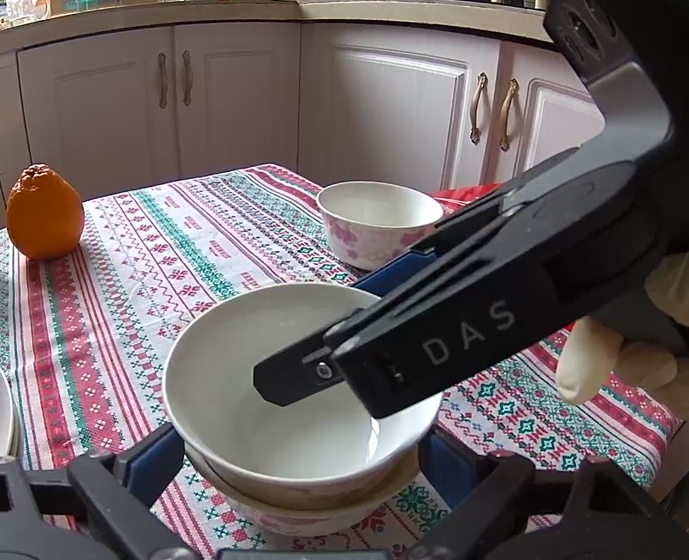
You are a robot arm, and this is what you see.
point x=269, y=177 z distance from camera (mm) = 580
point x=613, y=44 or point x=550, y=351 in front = point x=613, y=44
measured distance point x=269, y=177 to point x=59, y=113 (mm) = 636
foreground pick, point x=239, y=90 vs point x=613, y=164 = point x=613, y=164
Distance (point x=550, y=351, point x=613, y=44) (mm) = 260
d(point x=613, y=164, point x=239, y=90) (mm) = 1156
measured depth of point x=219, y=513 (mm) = 179
